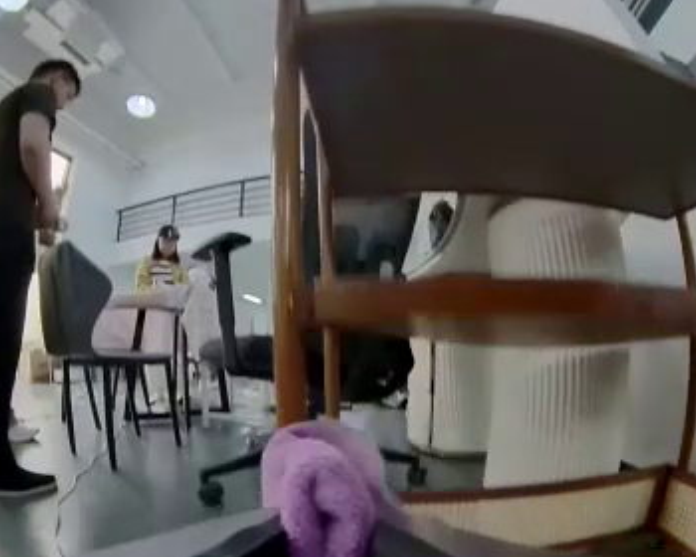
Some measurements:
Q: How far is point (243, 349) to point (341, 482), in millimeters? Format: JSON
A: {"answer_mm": 762}
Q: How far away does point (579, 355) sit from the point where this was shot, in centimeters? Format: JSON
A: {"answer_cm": 44.8}
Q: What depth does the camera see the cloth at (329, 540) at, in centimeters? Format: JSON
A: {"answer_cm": 7.0}
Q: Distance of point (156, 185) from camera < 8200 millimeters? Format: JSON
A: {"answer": true}
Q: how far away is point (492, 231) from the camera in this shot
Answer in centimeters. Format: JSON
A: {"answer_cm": 66.4}
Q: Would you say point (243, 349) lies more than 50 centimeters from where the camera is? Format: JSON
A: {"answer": true}
